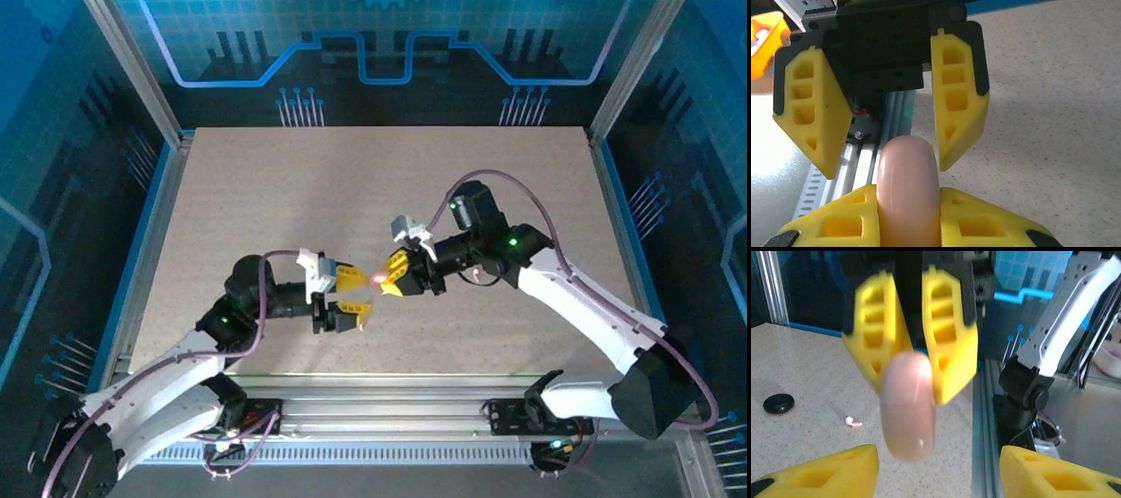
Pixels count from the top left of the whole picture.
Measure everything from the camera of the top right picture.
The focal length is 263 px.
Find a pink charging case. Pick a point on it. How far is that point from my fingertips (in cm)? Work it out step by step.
Where the fingertips would meet: pixel (911, 201), depth ≈ 9.3 cm
Pink charging case: pixel (906, 188), depth ≈ 7.5 cm
Forward = object depth − fingertip depth = 7.5 − 9.3 = -1.8 cm
Right of the fingertips ≈ -0.2 cm
Down from the fingertips ≈ -1.0 cm
Distance = √(forward² + right² + down²) = √((-1.8)² + (-0.2)² + (-1.0)²) = 2.1 cm
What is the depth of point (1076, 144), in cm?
34.8
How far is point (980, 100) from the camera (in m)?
0.118
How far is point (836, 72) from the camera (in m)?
0.147
